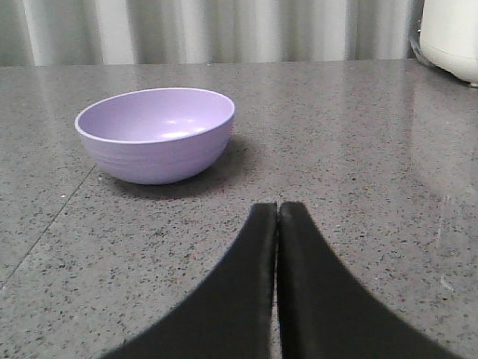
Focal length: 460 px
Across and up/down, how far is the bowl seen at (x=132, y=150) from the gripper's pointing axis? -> 0.106 metres to the left, 0.072 metres down.
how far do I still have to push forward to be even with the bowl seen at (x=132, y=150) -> ~0.211 metres.
